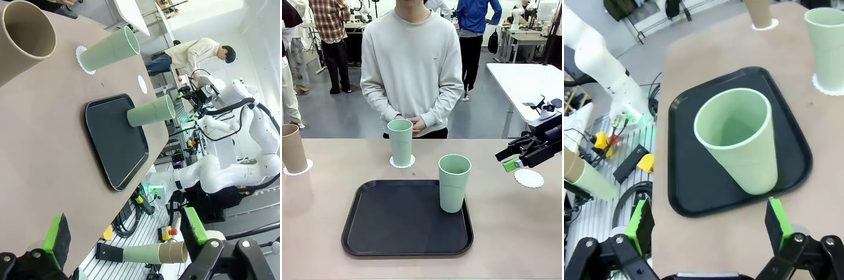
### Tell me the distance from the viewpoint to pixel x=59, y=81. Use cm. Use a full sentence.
Pixel x=59, y=81 has a depth from the camera of 46.4 centimeters.

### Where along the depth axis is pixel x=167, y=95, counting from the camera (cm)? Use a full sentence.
The photo places pixel x=167, y=95 at a depth of 72.5 centimeters.

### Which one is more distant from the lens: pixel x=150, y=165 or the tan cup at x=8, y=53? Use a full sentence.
In terms of distance to the camera, between pixel x=150, y=165 and the tan cup at x=8, y=53 the larger belongs to pixel x=150, y=165.

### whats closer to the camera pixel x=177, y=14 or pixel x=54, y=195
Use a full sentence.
Looking at pixel x=177, y=14 and pixel x=54, y=195, what sits nearer the lens is pixel x=54, y=195.

